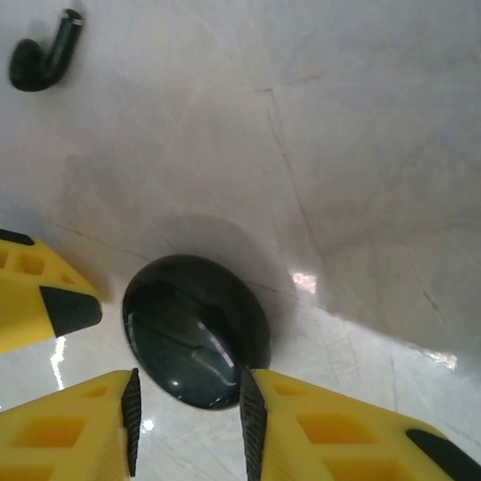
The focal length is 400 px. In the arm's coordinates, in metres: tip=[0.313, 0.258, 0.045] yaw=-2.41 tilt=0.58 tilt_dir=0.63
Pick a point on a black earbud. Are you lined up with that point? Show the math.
Black earbud: pixel (35, 70)
Where the gripper would land: (220, 355)
Gap right in the picture ≈ -0.072 m
Gap up in the picture ≈ 0.070 m
Picture right, in the arm's axes = (cos(yaw), sin(yaw)) = (cos(-2.41), sin(-2.41)) = (-0.744, -0.668)
Picture up, in the arm's axes = (-sin(yaw), cos(yaw)) = (0.668, -0.744)
Move = gap right × picture right + gap up × picture up = -0.072 × (-0.744, -0.668) + 0.070 × (0.668, -0.744) = (0.100, -0.004) m
Goal = tip + move = (0.313, 0.258) + (0.100, -0.004) = (0.413, 0.254) m
Length of the move = √(0.100² + (-0.004)²) = 0.100 m
Lined up (within 0.02 m)? 0.100 ≥ 0.02, so no
